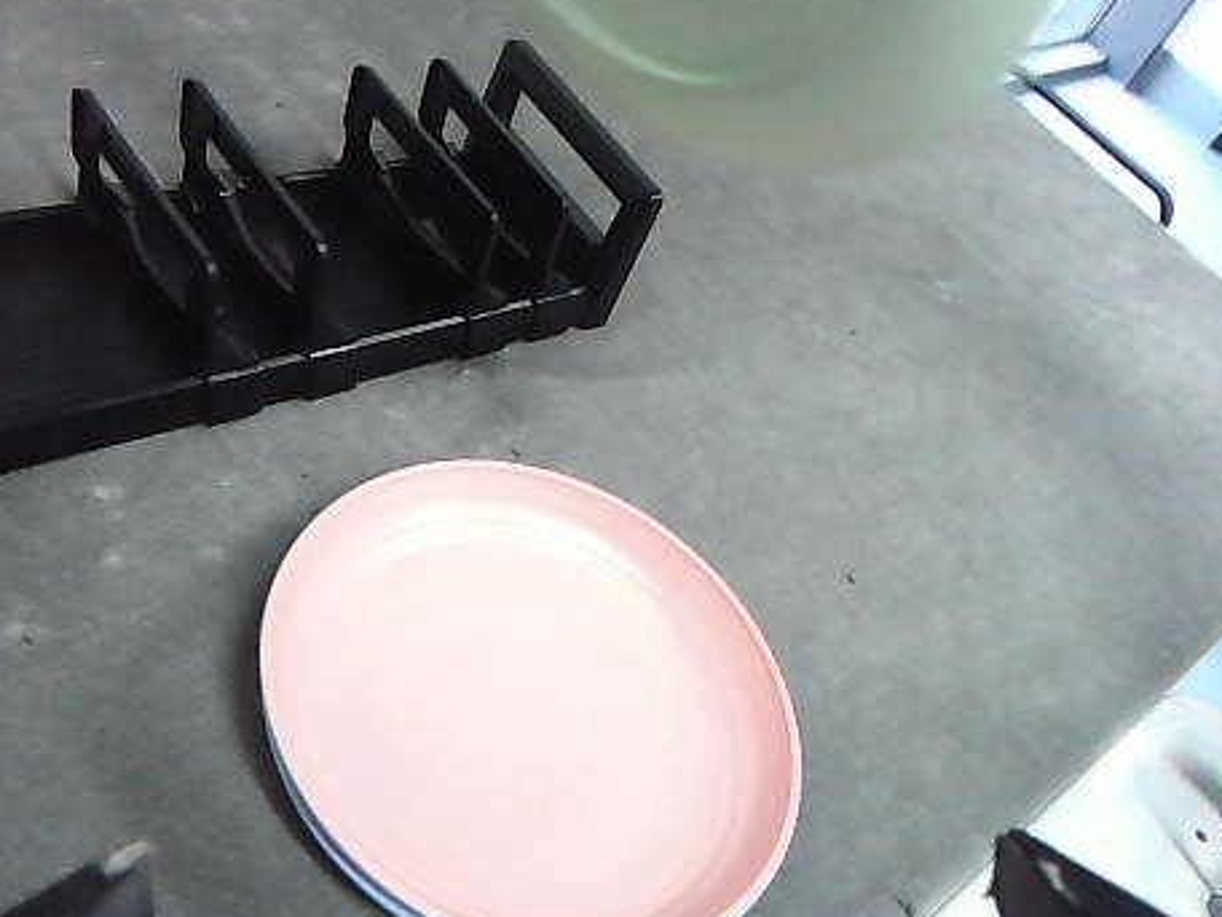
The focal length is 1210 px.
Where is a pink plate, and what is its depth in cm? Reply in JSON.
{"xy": [529, 703], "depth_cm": 45.6}
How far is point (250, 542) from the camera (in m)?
0.47
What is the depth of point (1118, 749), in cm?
56.3
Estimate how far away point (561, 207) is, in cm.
56.0
